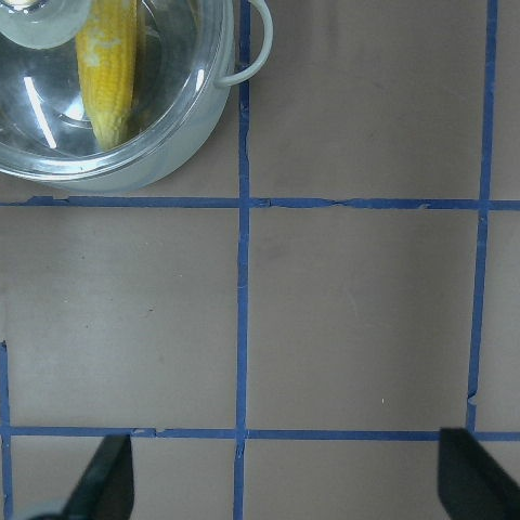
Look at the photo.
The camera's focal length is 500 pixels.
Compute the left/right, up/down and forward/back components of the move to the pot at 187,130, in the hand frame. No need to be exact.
left: 58 millimeters; up: 138 millimeters; forward: 245 millimeters
